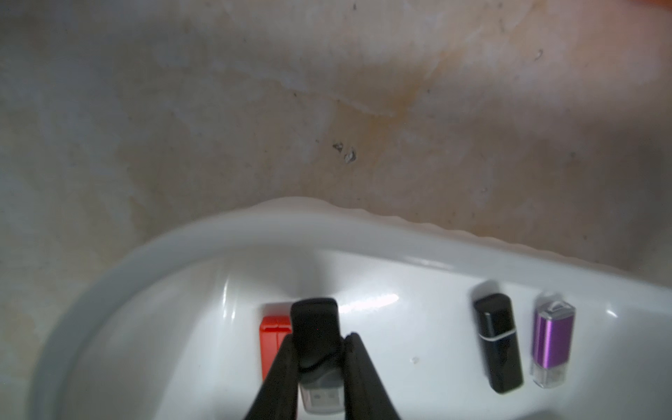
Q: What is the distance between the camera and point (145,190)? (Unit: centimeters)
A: 9.6 centimeters
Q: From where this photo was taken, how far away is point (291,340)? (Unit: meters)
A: 0.087 meters
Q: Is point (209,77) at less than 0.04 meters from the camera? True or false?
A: false
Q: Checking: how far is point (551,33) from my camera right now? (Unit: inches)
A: 3.7 inches
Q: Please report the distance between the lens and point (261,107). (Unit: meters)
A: 0.092 meters
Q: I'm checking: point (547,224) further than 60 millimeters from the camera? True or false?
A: true
